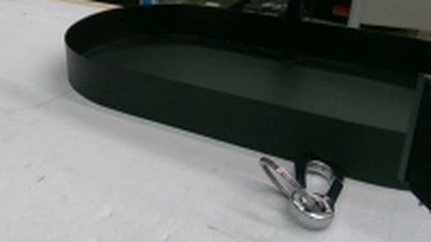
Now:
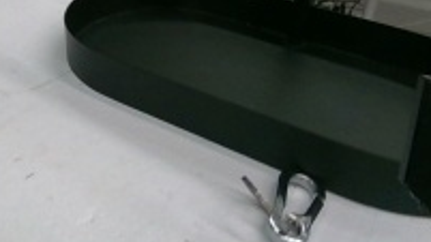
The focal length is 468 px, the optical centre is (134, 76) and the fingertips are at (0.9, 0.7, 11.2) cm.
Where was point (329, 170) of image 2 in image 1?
[343, 157]
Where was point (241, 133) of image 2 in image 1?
[252, 131]
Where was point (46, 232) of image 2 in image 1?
[64, 227]
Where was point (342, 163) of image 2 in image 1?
[355, 149]
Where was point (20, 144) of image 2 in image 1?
[29, 152]
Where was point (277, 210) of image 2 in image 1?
[301, 189]
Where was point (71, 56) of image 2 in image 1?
[74, 76]
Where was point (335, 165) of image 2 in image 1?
[349, 152]
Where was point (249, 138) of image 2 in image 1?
[261, 134]
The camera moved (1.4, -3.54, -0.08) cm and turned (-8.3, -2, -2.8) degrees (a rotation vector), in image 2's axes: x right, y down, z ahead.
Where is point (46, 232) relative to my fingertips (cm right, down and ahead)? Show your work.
Same point in image 1: (64, 227)
Lens distortion: small
Without the rotation = (64, 227) rotated by (8.3, 2, 2.8) degrees = (77, 151)
Shift in y = 151 - 232 = -81 px
Pixels from centre = 151 - 76 = 75 px
Depth = (focal length × move down - pixels from centre × move ahead) / shift = (468 × (-3.54) - 75 × (-0.08)) / (-81) = (-1656.72 - (-6)) / (-81) = -1650.72 / (-81) = 20.4 cm
Right of the camera = (x - centre x) × depth / focal length = (46 - 134) × 20.4 / 468 = -3.8 cm
Down from the camera = (y - centre y) × depth / focal length = (232 - 76) × 20.4 / 468 = 6.8 cm
From the fingertips = (right, down, depth) - fingertips = (-3.8, 6.8, 20.4) - (0.9, 0.7, 11.2) = (-4.7, 6.1, 9.2) cm
Between the fingers? no
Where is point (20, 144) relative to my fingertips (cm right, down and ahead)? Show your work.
Same point in image 1: (29, 152)
Lens distortion: small
Without the rotation = (29, 152) rotated by (8.3, 2, 2.8) degrees = (45, 79)
Shift in y = 79 - 144 = -65 px
Pixels from centre = 79 - 76 = 3 px
Depth = (focal length × move down - pixels from centre × move ahead) / shift = (468 × (-3.54) - 3 × (-0.08)) / (-65) = (-1656.72 - (-0.24)) / (-65) = -1656.48 / (-65) = 25.5 cm
Right of the camera = (x - centre x) × depth / focal length = (20 - 134) × 25.5 / 468 = -6.2 cm
Down from the camera = (y - centre y) × depth / focal length = (144 - 76) × 25.5 / 468 = 3.7 cm
From the fingertips = (right, down, depth) - fingertips = (-6.2, 3.7, 25.5) - (0.9, 0.7, 11.2) = (-7.1, 3.0, 14.3) cm
Between the fingers? no
